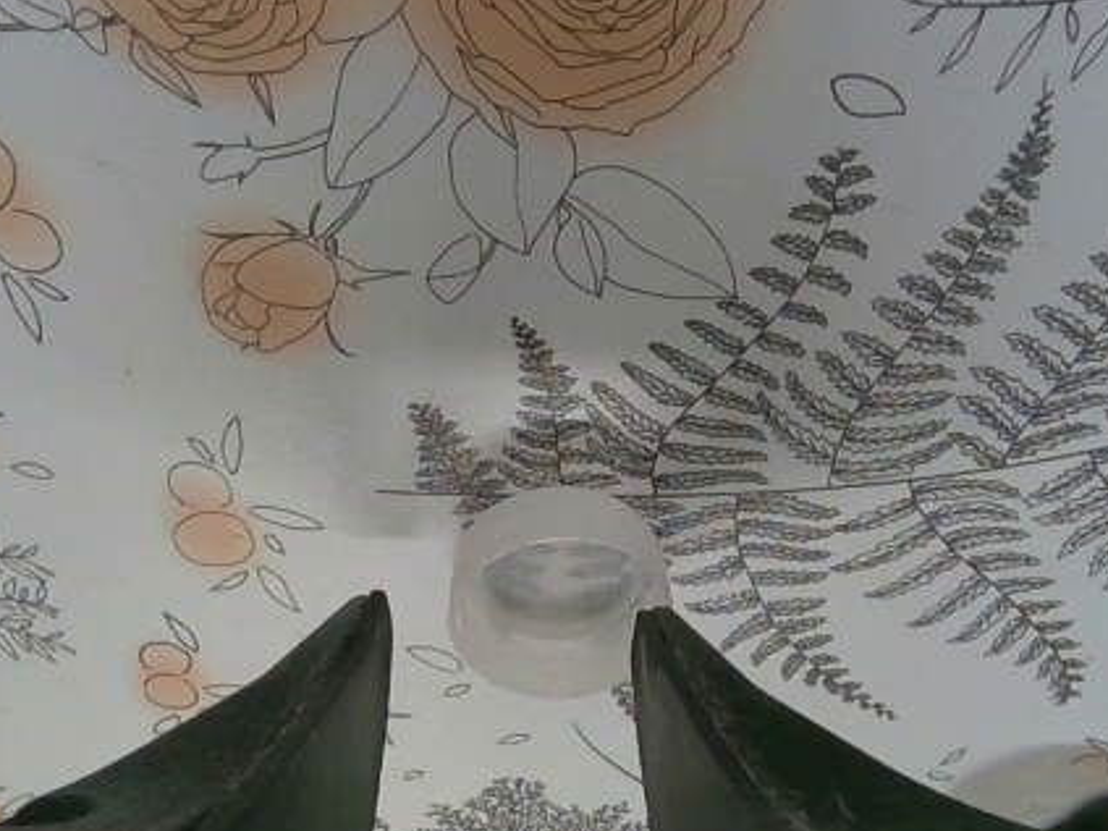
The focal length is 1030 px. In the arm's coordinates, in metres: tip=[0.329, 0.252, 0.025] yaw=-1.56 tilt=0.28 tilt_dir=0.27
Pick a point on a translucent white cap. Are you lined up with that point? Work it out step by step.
Translucent white cap: pixel (559, 570)
Where the gripper would land: (510, 612)
Gap right in the image: about 0.007 m
Gap up in the image: about 0.005 m
Image right, in the arm's axes = (cos(yaw), sin(yaw)) = (cos(-1.56), sin(-1.56)) = (0.011, -1.000)
Image up, in the arm's axes = (-sin(yaw), cos(yaw)) = (1.000, 0.011)
Move = gap right * image right + gap up * image up = 0.007 * (0.011, -1.000) + 0.005 * (1.000, 0.011) = (0.005, -0.007) m
Target = tip + move = (0.329, 0.252) + (0.005, -0.007) = (0.334, 0.245) m
Distance to move = sqrt(0.005^2 + (-0.007)^2) = 0.009 m
Lined up (within 0.02 m)? 0.009 < 0.02, so yes
